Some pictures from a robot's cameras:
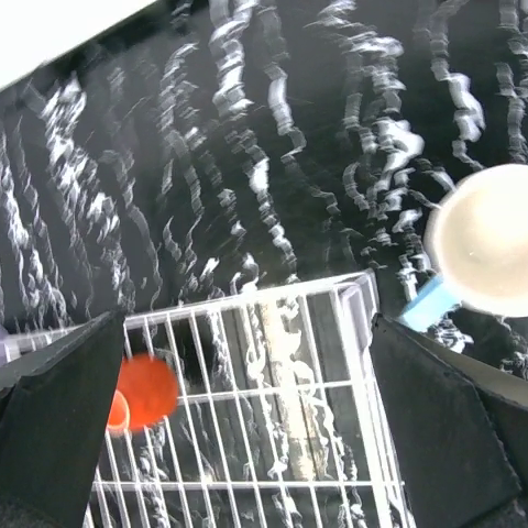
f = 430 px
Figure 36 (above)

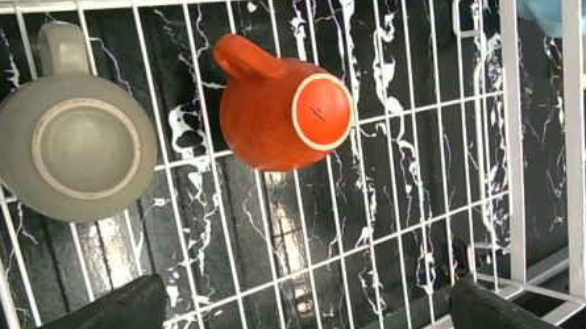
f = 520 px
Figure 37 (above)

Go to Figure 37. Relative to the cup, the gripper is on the right.
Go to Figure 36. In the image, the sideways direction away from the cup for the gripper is left.
